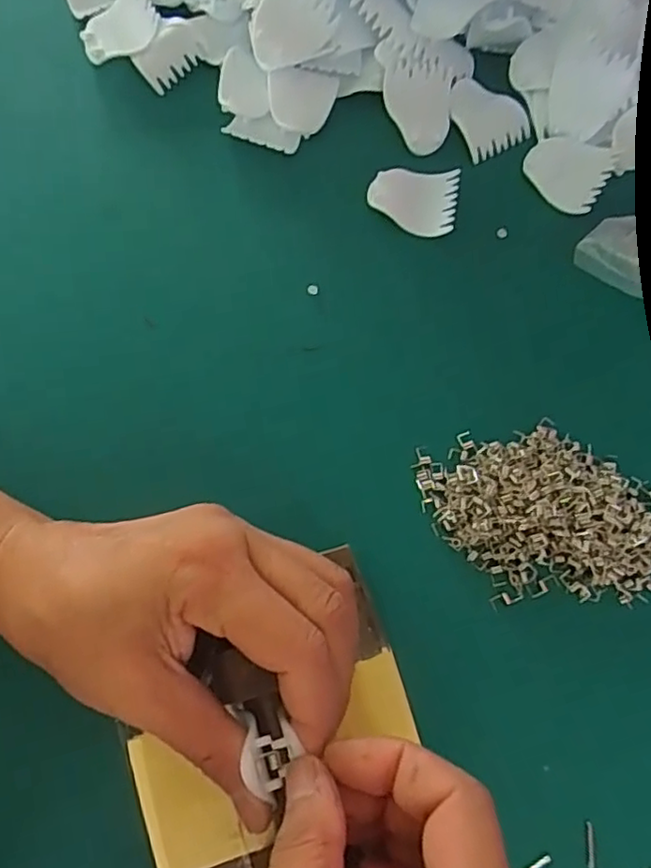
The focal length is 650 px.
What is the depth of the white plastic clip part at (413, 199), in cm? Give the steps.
Edges: (367, 203), (457, 203)
Real size ≈ 4.8 cm
Size in the image = 457 - 367 = 90 px
Distance = focal length * real size / size in the image = 650 * 4.8 / 90 = 34.7 cm
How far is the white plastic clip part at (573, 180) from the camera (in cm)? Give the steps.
Edges: (522, 167), (613, 167)
Real size ≈ 5.0 cm
Size in the image = 613 - 522 = 91 px
Distance = focal length * real size / size in the image = 650 * 5.0 / 91 = 35.7 cm
